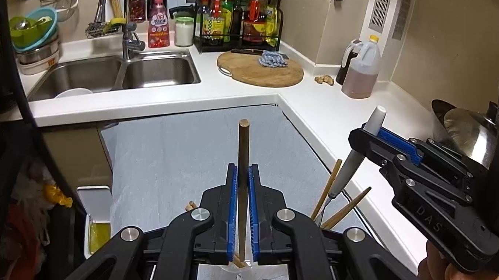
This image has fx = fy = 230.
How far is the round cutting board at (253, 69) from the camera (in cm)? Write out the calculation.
Real span ≈ 33.6 cm
Opposite edges: (217, 65), (303, 76)
Span in the image = √((303 − 217)² + (76 − 65)²) = 87 px
Distance from the camera = focal length × real span / span in the image = 230 × 33.6 / 87 = 88.8 cm
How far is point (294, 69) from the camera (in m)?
0.901
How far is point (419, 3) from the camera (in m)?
0.653
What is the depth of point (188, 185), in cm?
46.0
